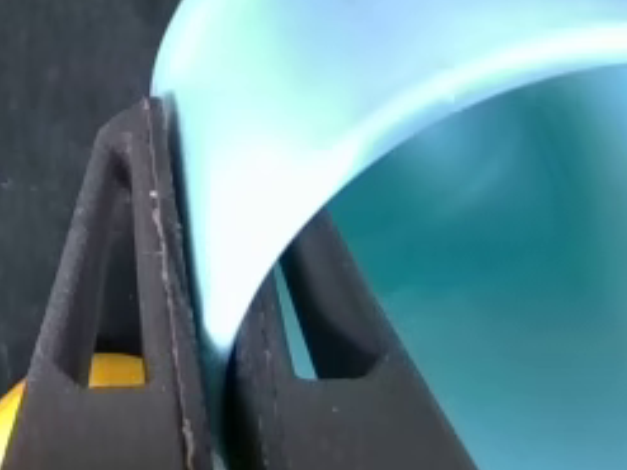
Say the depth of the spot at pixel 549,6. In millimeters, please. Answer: 80 mm
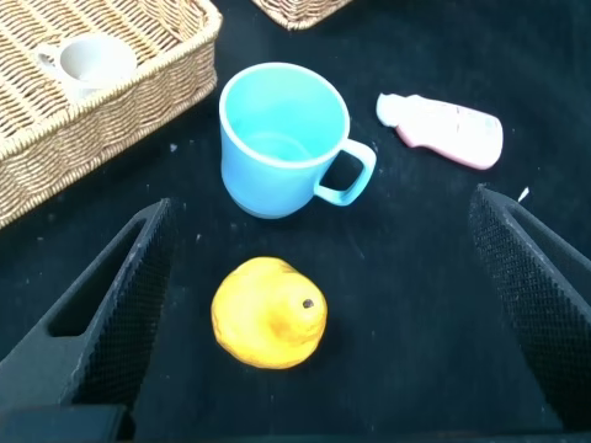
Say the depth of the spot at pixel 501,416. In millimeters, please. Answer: 287 mm
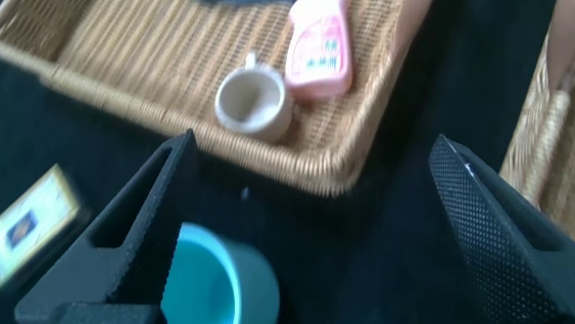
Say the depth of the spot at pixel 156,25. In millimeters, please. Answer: 363 mm
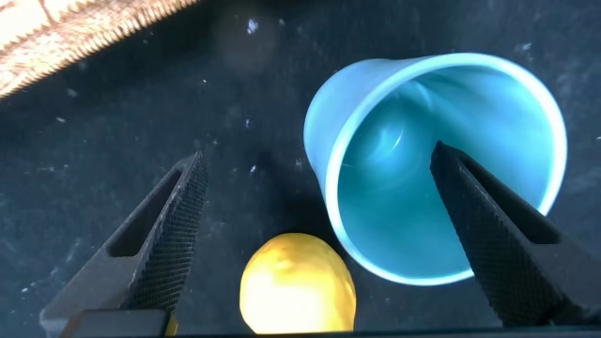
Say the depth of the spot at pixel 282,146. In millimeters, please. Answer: 184 mm
